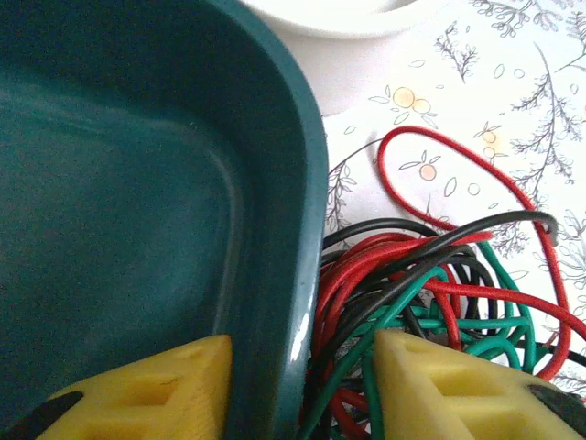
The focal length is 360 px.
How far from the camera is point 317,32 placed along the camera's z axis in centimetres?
11.1

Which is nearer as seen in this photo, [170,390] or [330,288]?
[170,390]

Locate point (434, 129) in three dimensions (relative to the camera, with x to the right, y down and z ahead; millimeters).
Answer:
(68, -45, 174)

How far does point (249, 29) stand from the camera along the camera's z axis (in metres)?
0.088

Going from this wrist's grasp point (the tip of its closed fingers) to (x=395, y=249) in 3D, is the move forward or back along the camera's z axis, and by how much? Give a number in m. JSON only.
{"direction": "forward", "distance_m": 0.020}

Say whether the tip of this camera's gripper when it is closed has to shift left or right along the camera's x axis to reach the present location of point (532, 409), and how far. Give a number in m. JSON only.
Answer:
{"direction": "right", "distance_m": 0.037}

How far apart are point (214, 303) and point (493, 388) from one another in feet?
0.335

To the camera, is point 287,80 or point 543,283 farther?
point 543,283

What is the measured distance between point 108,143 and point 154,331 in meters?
0.080

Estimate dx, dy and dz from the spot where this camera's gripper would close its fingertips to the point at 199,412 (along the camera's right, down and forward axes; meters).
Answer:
(-0.021, 0.003, -0.024)

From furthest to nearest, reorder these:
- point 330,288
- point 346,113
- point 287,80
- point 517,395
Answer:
point 346,113 > point 330,288 > point 287,80 > point 517,395

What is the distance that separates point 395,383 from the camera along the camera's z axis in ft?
0.249

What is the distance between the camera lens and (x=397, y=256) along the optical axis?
115mm

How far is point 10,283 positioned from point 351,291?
129 millimetres

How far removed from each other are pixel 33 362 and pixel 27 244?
5.0 centimetres

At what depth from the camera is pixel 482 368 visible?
70 mm

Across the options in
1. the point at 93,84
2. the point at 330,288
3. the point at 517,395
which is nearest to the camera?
the point at 517,395

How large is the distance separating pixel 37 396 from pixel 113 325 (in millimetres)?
30

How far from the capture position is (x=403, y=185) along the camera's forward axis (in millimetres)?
163

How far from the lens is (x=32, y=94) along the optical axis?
0.144m

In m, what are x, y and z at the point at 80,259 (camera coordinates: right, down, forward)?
(-0.086, 0.016, 0.141)

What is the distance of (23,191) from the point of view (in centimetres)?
14.7

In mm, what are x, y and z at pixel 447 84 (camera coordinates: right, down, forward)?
(79, -71, 184)

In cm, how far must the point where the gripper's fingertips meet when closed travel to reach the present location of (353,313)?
2.1

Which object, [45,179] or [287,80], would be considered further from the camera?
[45,179]

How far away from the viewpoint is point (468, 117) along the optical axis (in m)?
0.178
